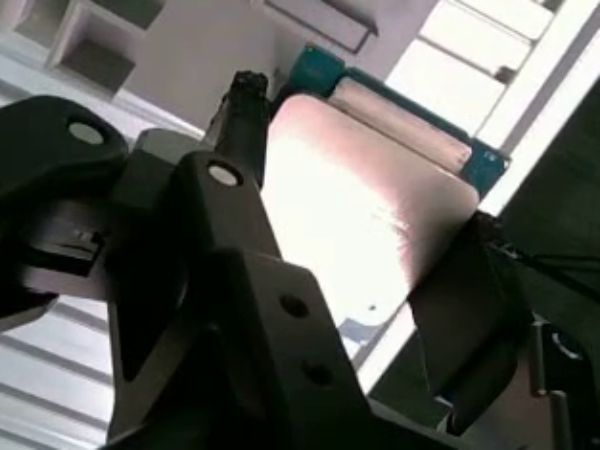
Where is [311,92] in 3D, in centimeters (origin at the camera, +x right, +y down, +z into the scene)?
(0.2, -2.3, 13.4)

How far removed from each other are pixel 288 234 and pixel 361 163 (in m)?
0.02

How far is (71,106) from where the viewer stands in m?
0.11

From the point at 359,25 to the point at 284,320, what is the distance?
0.28 m

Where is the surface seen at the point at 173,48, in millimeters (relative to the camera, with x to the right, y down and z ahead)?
(-60, -84, 362)

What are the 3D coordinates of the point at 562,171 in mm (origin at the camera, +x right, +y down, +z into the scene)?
(455, -93, 1316)

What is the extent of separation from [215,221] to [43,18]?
300 millimetres

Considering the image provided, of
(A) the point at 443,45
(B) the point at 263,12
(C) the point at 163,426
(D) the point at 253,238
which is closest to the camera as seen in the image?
(C) the point at 163,426

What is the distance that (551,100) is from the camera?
376 millimetres

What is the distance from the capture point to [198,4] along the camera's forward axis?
351 millimetres

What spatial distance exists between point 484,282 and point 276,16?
0.768 feet

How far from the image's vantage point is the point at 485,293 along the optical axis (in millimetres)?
134

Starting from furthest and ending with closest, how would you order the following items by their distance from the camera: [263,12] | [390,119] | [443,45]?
1. [443,45]
2. [263,12]
3. [390,119]

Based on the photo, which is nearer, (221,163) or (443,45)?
(221,163)

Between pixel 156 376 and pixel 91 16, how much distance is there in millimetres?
284

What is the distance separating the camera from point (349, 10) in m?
0.35

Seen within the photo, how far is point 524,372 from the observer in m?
0.11

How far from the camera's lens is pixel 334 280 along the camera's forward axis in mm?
153

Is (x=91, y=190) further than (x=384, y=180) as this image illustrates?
No

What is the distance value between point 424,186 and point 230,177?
45 millimetres

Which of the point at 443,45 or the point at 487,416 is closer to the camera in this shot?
the point at 487,416

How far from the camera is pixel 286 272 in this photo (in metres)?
0.09

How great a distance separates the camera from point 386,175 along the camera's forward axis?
14.0 cm
